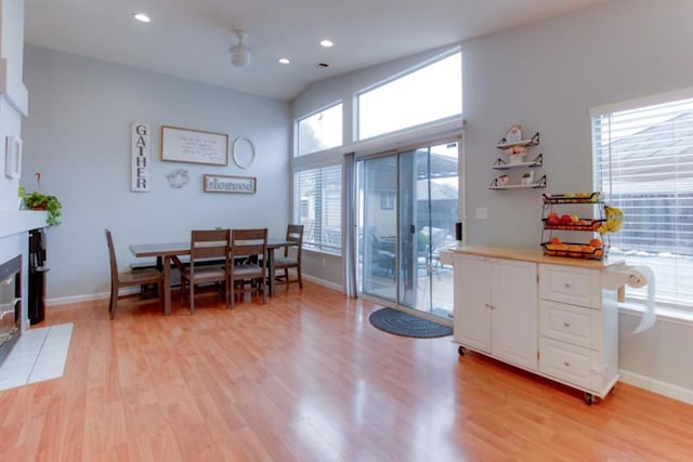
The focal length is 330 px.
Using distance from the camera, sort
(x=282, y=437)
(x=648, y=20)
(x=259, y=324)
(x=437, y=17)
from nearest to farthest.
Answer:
(x=282, y=437)
(x=648, y=20)
(x=437, y=17)
(x=259, y=324)

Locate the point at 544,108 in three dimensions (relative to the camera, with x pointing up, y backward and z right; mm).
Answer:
(1014, -2770, 1638)

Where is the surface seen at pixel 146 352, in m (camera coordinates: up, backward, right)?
(-1.04, -2.88, -1.72)

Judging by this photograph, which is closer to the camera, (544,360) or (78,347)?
(544,360)

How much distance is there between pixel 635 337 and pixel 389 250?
2533 mm

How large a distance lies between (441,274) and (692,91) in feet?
7.91

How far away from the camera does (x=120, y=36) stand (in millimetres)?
3822

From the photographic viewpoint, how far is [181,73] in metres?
4.86

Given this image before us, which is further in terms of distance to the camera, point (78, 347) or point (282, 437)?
point (78, 347)

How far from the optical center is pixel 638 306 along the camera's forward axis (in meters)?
2.35

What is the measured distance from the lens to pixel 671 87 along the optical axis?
7.11 feet

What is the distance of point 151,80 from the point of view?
4805 mm

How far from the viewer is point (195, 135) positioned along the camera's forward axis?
5.16 metres

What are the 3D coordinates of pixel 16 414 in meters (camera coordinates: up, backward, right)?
(-1.09, -1.98, -1.95)

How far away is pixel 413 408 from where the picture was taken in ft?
6.79

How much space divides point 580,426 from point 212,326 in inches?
126

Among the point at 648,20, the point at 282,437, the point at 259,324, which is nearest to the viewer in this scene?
the point at 282,437

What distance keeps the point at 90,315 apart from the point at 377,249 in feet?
11.6

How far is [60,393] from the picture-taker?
222 cm

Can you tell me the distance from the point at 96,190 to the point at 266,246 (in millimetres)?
2400

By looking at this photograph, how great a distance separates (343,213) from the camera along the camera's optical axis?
4754 mm

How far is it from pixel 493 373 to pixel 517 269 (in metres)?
0.81
